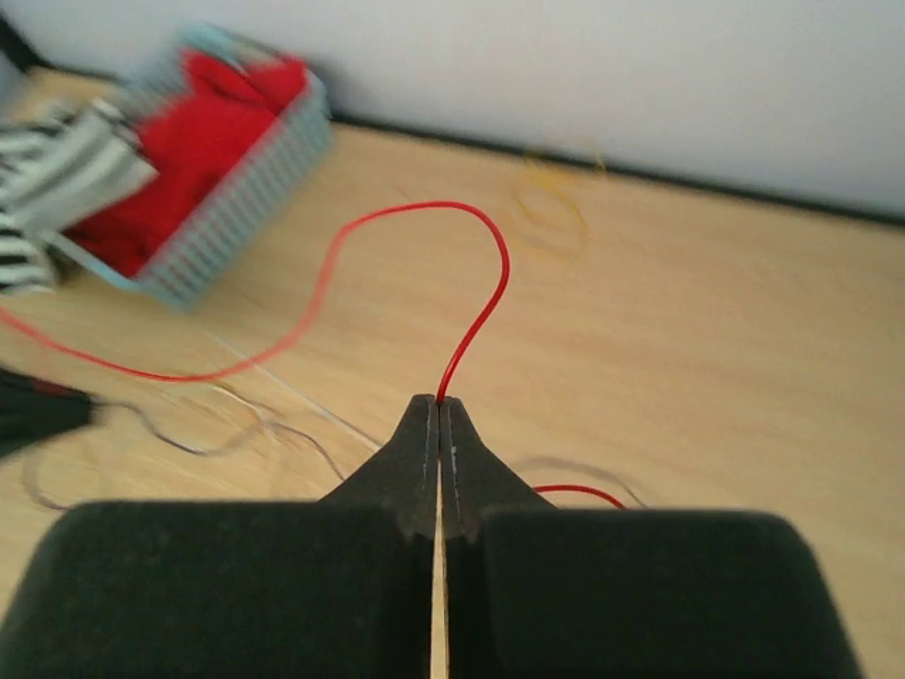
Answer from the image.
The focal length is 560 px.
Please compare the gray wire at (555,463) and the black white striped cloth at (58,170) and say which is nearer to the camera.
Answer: The gray wire.
